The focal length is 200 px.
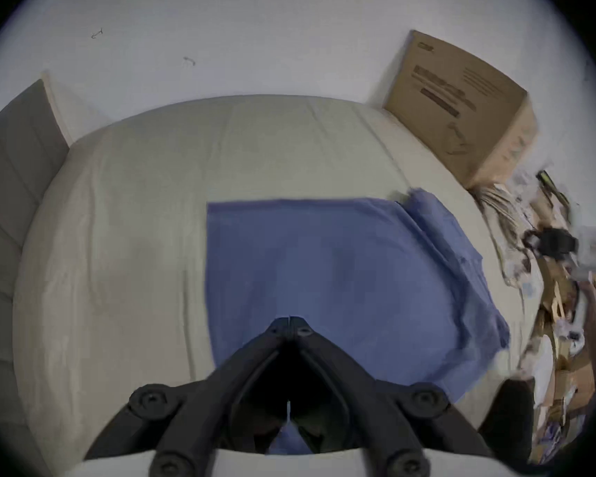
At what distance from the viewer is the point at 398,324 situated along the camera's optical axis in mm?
264

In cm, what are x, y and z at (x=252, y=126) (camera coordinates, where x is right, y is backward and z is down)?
(-12.2, -47.5, -30.6)

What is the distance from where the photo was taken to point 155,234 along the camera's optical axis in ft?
0.878

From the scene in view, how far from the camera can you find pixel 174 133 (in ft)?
1.380

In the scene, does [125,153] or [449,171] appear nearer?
[125,153]

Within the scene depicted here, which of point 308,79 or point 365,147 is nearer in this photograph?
point 365,147

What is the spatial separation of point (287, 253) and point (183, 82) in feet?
2.371

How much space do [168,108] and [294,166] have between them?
56.1cm

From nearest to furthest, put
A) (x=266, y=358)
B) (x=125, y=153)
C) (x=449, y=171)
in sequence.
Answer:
(x=266, y=358) → (x=125, y=153) → (x=449, y=171)

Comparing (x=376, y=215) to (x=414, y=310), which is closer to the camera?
(x=414, y=310)

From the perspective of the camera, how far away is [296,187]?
0.372 metres

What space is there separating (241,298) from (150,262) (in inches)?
6.09

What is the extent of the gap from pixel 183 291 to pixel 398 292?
32.9 cm

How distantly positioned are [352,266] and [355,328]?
9.6 centimetres

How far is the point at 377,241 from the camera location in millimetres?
339

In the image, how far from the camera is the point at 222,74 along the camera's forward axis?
51.6 centimetres

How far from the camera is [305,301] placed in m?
0.261

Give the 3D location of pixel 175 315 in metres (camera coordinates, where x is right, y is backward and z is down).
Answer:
(-0.161, -0.215, 0.103)

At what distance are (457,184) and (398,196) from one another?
402 millimetres

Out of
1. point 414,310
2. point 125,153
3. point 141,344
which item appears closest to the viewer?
point 141,344

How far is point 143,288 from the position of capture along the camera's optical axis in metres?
0.221

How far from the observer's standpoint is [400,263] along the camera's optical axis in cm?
32.4

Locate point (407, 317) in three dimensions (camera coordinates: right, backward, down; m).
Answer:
(0.178, -0.273, 0.127)
